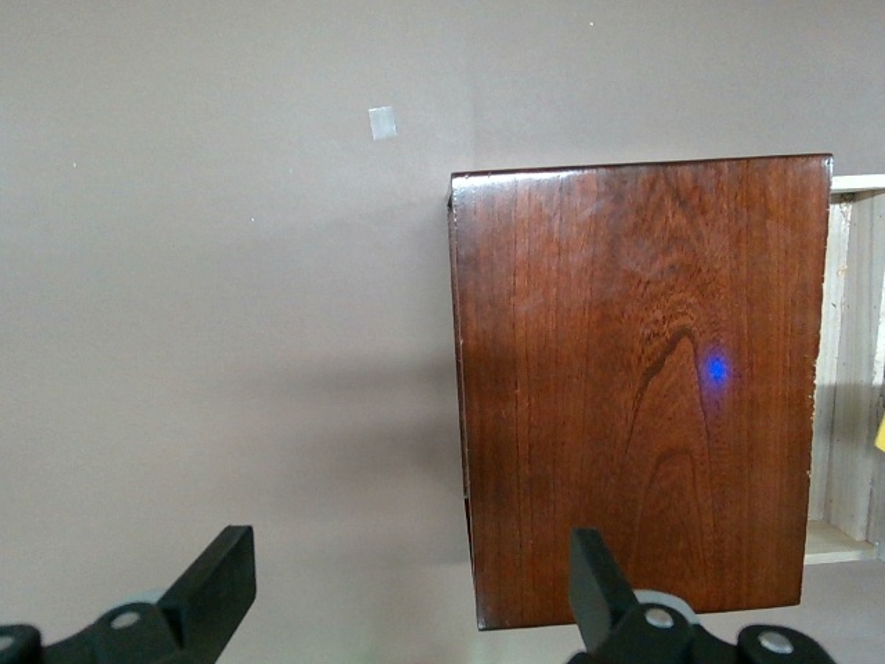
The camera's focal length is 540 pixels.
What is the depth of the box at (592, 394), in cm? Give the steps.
Actual size ≈ 25.5 cm
Opposite edges: (460, 402), (812, 383)
Size in the image = sqrt((812 - 460)^2 + (402 - 383)^2) = 353 px
Depth = focal length * actual size / size in the image = 540 * 25.5 / 353 = 39.0 cm
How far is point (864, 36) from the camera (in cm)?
53.4
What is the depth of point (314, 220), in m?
0.554
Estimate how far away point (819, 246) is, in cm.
36.5
